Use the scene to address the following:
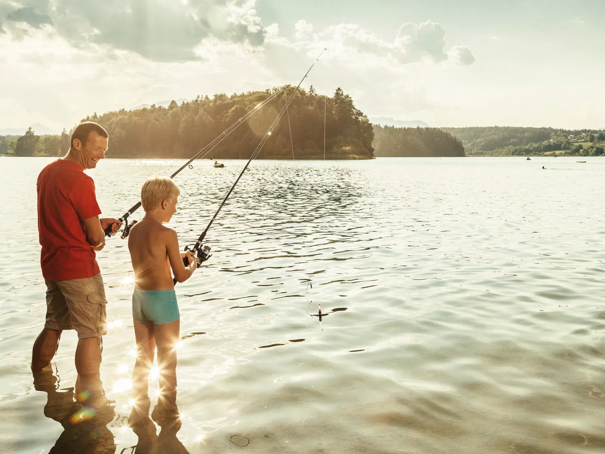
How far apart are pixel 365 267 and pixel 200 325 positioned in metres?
6.04

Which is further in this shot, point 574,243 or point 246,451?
point 574,243

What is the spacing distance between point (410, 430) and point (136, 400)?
122 inches

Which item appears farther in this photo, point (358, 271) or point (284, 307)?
point (358, 271)

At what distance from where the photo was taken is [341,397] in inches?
235

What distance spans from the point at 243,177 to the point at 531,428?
6283cm

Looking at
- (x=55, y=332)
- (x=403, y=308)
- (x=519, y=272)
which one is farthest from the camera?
(x=519, y=272)

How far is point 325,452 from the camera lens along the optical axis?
475cm

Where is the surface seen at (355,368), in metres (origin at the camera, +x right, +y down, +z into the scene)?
(0.76, 2.01, 6.88)

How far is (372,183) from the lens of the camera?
177 ft

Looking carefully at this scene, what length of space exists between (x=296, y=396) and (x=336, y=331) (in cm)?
254

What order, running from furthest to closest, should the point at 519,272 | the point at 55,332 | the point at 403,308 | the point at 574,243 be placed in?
the point at 574,243 > the point at 519,272 > the point at 403,308 > the point at 55,332

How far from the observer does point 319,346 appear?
7.76 m

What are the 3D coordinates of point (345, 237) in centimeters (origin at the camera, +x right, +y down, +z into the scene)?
(169, 41, 1889)

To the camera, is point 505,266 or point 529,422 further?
point 505,266

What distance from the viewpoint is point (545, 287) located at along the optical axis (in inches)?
444

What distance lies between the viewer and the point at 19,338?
26.3 feet

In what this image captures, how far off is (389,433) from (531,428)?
1554 mm

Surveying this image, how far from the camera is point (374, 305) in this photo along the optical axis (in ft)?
32.9

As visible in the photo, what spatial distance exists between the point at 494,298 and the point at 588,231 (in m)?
12.5

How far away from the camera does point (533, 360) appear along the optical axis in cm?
708

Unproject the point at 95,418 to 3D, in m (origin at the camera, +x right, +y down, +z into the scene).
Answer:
(-2.27, 2.11, 5.36)

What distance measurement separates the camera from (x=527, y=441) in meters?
4.94
